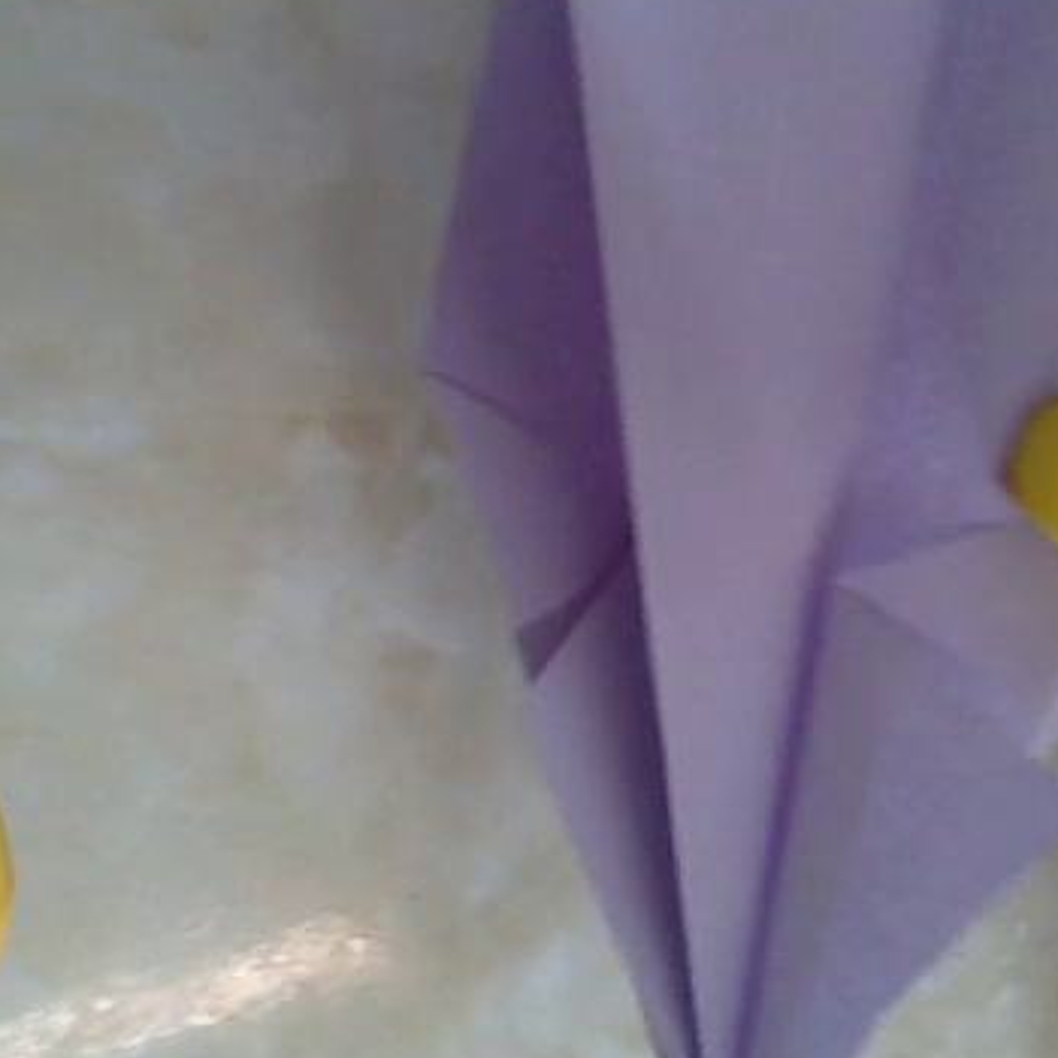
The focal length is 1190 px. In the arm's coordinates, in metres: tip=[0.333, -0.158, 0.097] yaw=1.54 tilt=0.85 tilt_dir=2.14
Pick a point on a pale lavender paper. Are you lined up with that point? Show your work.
Pale lavender paper: at (802, 216)
Where the gripper would land if it went straight down: (124, 662)
Gap right in the picture ≈ 0.063 m
Gap up in the picture ≈ 0.058 m
Picture right, in the arm's axes = (cos(yaw), sin(yaw)) = (cos(1.54), sin(1.54)) = (0.031, 1.000)
Picture up, in the arm's axes = (-sin(yaw), cos(yaw)) = (-1.000, 0.031)
Move = gap right · picture right + gap up · picture up = 0.063 · (0.031, 1.000) + 0.058 · (-1.000, 0.031) = (-0.056, 0.065) m
Goal = tip + move = (0.333, -0.158) + (-0.056, 0.065) = (0.277, -0.093) m
Length of the move = √((-0.056)² + 0.065²) = 0.086 m
Lined up (within 0.02 m)? 0.086 ≥ 0.02, so no
